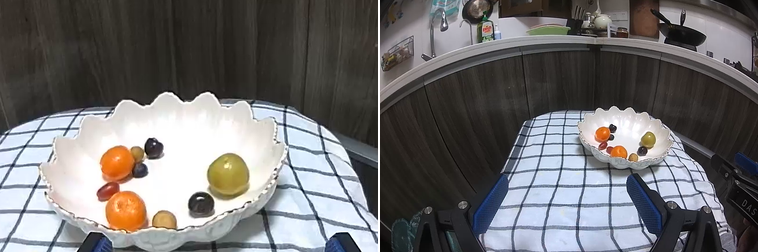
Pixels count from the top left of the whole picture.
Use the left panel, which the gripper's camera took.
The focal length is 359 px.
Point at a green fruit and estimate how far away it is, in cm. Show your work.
Position in the image: (228, 175)
Edges: (224, 154), (232, 198)
Size in the image = √((232 − 224)² + (198 − 154)²) = 45 px
Real size ≈ 5.1 cm
Distance = focal length × real size ÷ size in the image = 359 × 5.1 ÷ 45 = 40.7 cm
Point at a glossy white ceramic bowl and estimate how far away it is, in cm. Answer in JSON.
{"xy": [260, 146], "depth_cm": 43.9}
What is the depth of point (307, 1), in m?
0.565
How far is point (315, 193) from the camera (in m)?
0.409
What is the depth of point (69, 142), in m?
0.439
